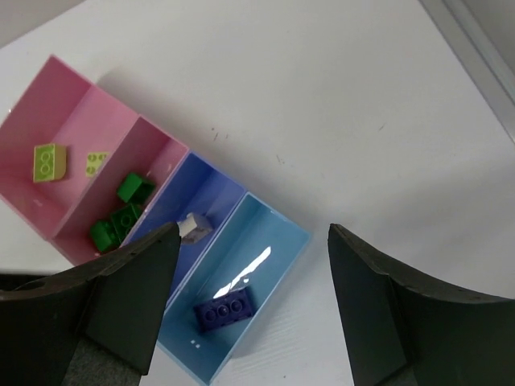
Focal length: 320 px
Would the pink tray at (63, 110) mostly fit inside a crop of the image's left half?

yes

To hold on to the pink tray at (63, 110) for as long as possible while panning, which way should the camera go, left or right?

left

